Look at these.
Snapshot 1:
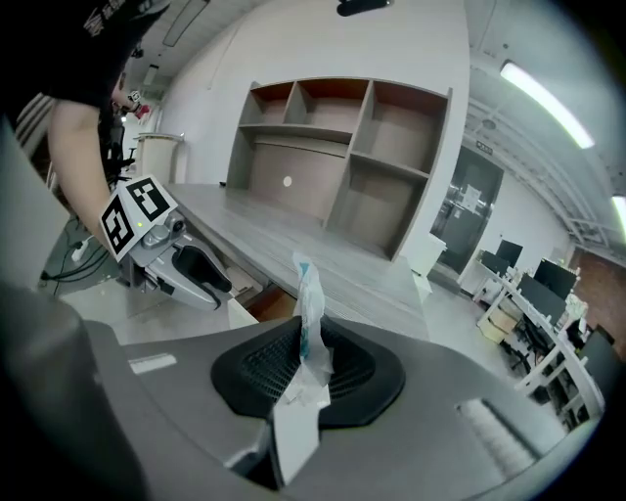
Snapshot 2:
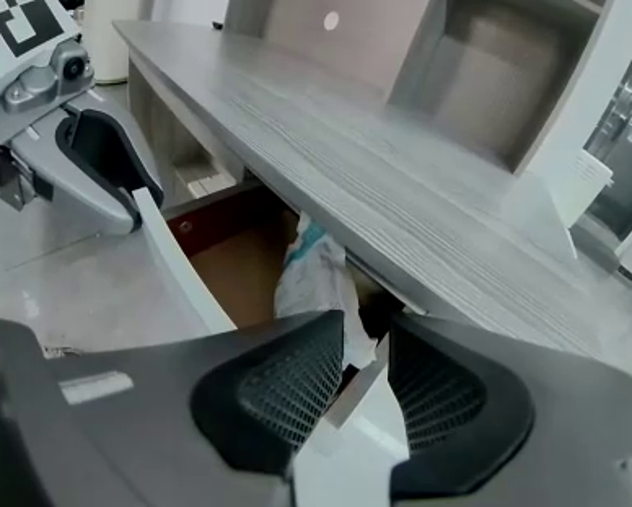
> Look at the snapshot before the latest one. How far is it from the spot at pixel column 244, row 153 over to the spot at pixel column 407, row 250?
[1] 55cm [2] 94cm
2
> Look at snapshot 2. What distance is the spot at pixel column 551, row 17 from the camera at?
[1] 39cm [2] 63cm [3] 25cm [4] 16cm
4
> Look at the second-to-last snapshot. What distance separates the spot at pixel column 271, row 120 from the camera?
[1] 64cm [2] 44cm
1
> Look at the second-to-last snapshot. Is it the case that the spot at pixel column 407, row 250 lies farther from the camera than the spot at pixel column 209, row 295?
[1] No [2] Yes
2
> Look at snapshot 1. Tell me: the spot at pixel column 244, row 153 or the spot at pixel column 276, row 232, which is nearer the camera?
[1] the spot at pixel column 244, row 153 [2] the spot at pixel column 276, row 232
2
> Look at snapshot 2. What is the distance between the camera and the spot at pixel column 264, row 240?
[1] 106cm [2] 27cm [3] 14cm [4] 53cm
2
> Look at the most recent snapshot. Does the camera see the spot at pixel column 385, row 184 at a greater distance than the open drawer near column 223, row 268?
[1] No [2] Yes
1
